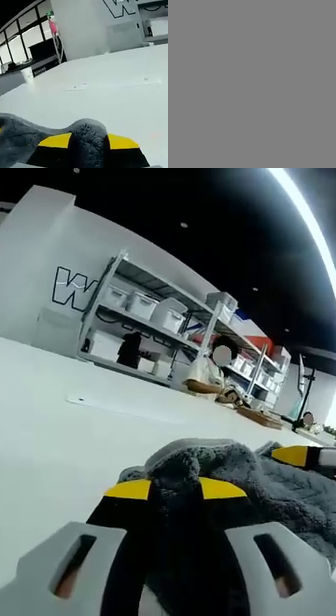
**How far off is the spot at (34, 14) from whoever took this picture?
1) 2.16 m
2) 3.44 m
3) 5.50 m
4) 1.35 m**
2

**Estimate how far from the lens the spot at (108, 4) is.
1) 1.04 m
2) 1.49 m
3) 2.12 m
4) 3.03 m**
3

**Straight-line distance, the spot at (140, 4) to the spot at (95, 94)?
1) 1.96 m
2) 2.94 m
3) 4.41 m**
1

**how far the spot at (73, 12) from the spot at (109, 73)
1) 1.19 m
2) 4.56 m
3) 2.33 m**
3

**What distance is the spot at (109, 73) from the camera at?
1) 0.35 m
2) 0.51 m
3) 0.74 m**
2

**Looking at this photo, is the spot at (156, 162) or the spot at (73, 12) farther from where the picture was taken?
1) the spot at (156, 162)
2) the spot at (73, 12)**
2

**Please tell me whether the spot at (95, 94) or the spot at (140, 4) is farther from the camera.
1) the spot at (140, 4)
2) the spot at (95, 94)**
1

